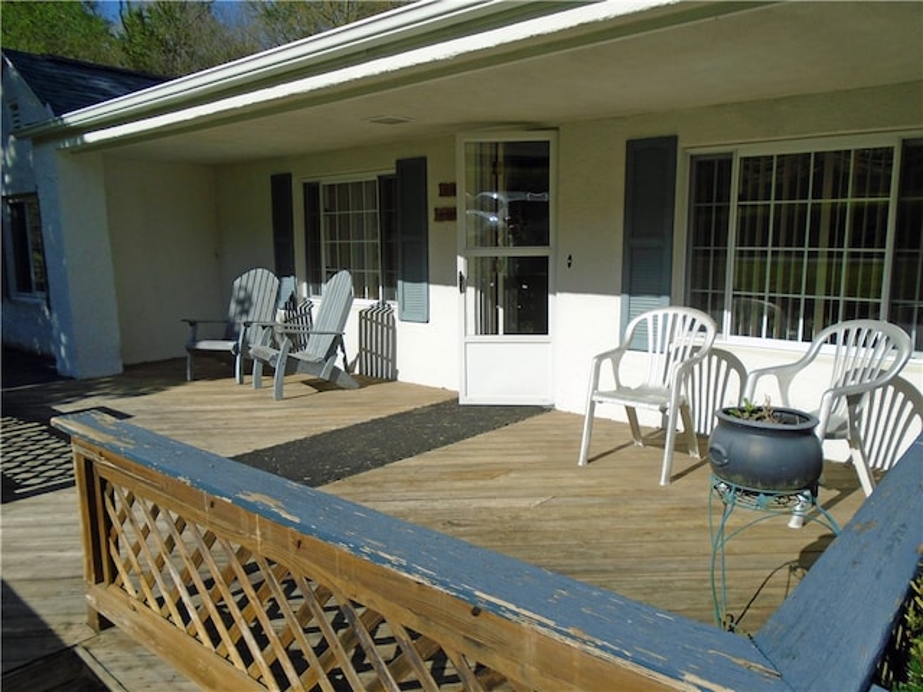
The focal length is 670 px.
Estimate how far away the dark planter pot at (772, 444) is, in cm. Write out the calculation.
Endpoints: (707, 449), (822, 449)
Physical size: about 35.3 cm
Size in pixels = 822 - 707 = 115 px
Depth = focal length * physical size / size in pixels = 670 * 35.3 / 115 = 205.7 cm
